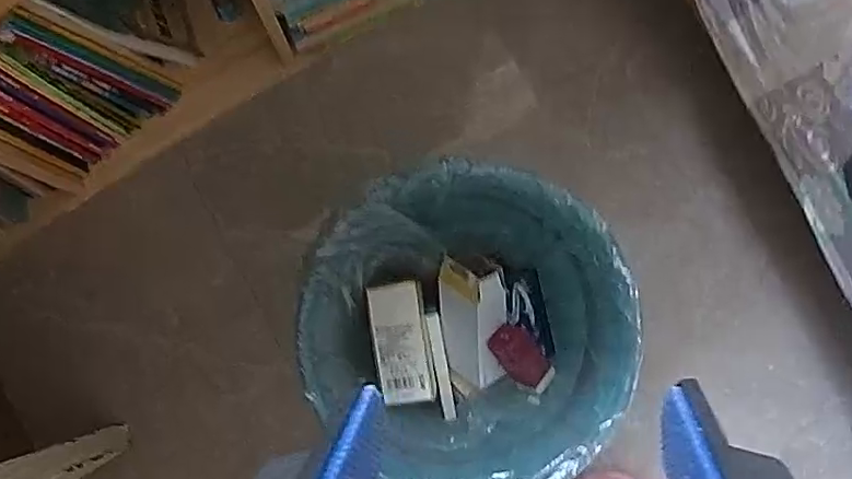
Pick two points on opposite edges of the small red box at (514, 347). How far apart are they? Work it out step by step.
Physical size ≈ 6.5 cm
Opposite edges: (500, 327), (541, 384)
Apparent size = √((541 - 500)² + (384 - 327)²) = 70 px
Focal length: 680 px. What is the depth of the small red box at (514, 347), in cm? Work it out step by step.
Depth = focal length × physical size / apparent size = 680 × 6.5 / 70 = 63.1 cm
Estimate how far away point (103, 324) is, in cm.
65.1
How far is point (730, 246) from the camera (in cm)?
77.2
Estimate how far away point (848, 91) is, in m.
0.506
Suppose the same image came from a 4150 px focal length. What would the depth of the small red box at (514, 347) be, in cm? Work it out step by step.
Depth = focal length × physical size / apparent size = 4150 × 6.5 / 70 = 385.4 cm
